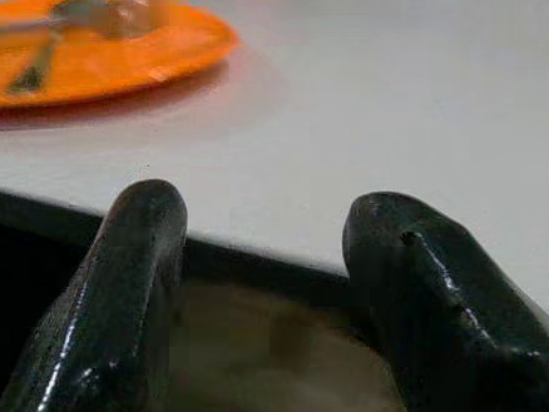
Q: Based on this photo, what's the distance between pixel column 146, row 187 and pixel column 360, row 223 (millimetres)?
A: 41
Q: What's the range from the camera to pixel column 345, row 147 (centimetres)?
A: 22.1
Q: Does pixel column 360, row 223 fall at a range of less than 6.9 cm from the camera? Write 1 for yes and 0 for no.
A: 0
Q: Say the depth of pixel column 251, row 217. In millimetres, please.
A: 176
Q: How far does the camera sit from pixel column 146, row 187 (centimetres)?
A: 9.4
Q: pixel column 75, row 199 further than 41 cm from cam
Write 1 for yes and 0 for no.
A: 0
